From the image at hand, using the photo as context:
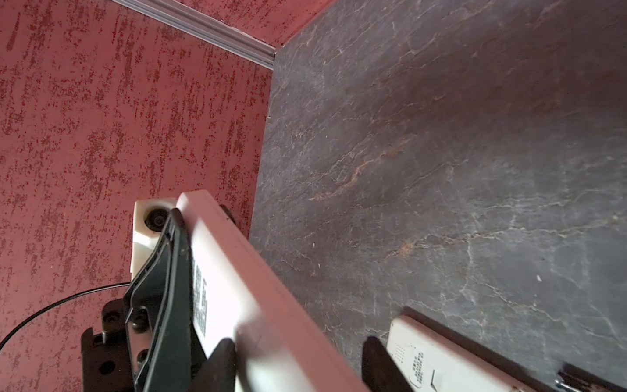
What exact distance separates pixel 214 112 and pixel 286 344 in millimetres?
629

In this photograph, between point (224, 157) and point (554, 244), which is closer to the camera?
point (554, 244)

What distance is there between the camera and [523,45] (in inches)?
9.37

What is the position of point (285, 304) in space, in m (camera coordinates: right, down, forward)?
(-0.009, 0.031, 0.093)

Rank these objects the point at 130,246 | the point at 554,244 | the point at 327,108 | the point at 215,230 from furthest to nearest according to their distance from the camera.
the point at 130,246 > the point at 327,108 > the point at 554,244 > the point at 215,230

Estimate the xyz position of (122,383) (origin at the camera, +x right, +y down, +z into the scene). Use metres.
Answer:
(-0.094, 0.086, 0.142)

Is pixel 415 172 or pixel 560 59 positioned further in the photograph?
pixel 415 172

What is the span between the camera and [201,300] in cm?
12.2

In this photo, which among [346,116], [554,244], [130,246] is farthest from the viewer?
[130,246]

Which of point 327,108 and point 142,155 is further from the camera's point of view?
point 142,155

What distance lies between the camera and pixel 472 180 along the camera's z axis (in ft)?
0.84

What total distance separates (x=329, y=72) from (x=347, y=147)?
0.14 metres

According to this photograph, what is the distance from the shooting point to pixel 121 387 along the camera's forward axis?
14.1 cm

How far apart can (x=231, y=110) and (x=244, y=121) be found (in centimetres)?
3.7

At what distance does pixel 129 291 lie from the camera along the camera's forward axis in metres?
0.16

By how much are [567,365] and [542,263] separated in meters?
0.06

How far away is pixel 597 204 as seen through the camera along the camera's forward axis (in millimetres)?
193

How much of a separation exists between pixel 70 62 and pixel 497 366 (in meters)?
0.70

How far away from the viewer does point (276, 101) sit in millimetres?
604

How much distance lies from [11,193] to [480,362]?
65.9cm

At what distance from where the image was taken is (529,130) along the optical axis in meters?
0.23

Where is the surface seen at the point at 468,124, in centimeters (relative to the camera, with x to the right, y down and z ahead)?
(13.4, -5.9, 26.5)

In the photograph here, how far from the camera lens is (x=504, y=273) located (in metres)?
0.23
